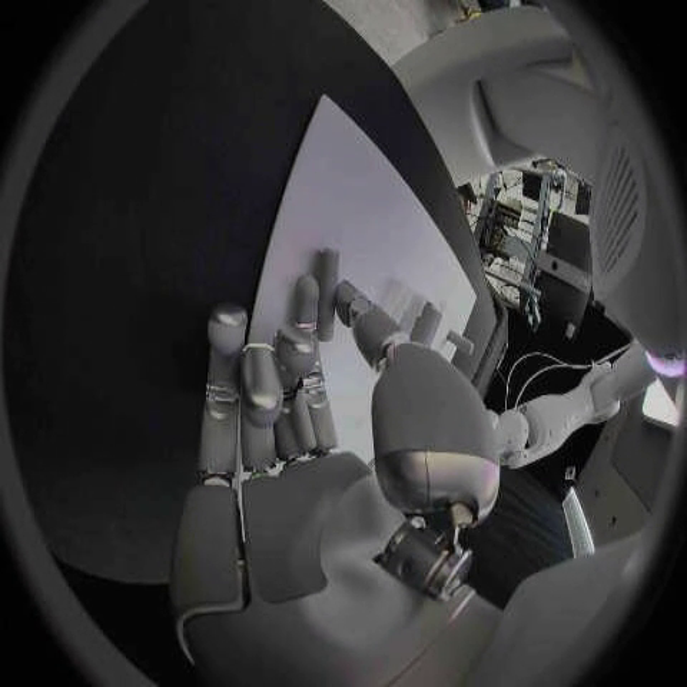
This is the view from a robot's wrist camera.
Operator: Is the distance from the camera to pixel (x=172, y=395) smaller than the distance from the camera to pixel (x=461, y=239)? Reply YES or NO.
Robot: YES
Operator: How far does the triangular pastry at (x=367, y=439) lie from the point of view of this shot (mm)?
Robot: I can't see the triangular pastry here.
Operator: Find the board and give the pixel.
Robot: (x=344, y=199)
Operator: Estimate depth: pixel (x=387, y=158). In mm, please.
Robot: 121 millimetres
